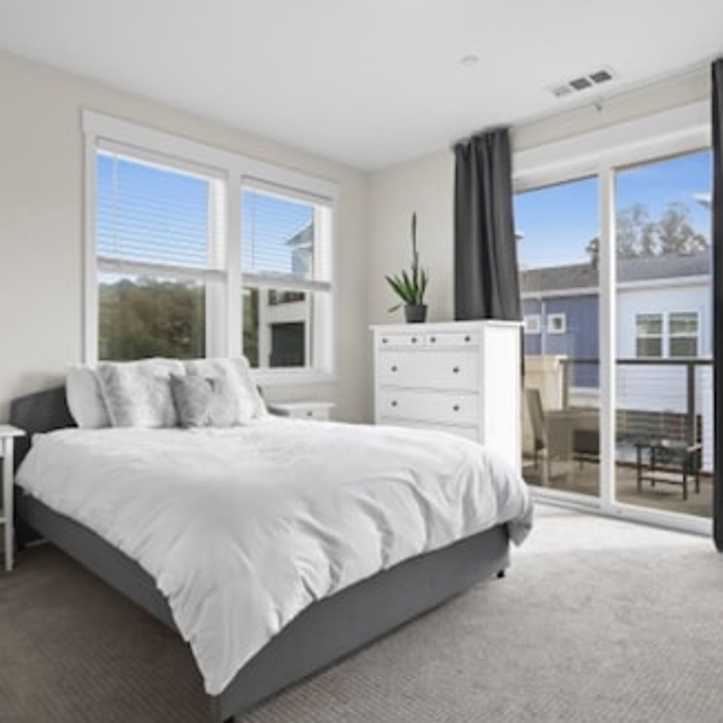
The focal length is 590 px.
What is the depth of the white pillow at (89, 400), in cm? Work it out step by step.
Opposite edges: (77, 365), (91, 429)
True size ≈ 34.5 cm
Apparent size = √((91 − 77)² + (429 − 365)²) = 66 px
Depth = focal length × true size ÷ apparent size = 590 × 34.5 ÷ 66 = 308.4 cm
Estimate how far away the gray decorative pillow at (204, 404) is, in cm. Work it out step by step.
Opposite edges: (172, 402), (237, 402)
True size ≈ 35.1 cm
Apparent size = 237 − 172 = 65 px
Depth = focal length × true size ÷ apparent size = 590 × 35.1 ÷ 65 = 318.6 cm
